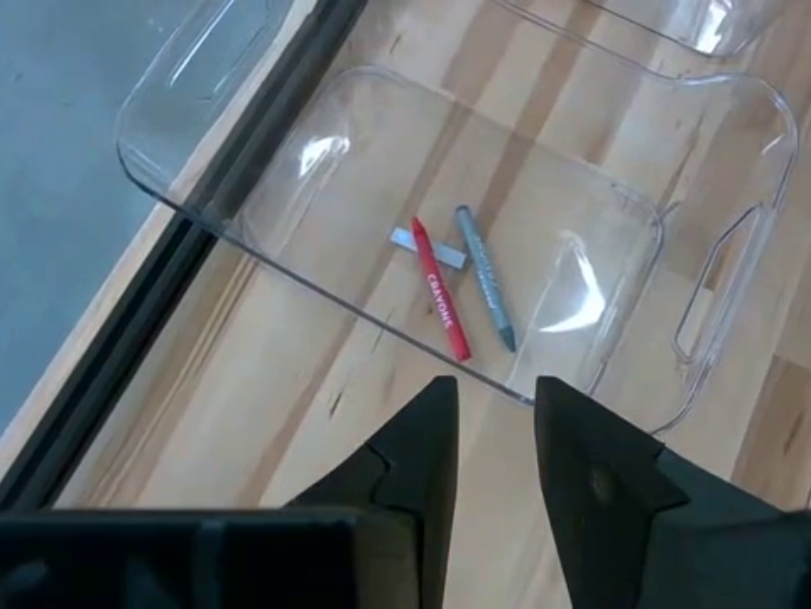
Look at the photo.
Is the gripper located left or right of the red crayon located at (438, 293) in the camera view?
Right
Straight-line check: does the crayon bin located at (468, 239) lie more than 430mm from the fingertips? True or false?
False
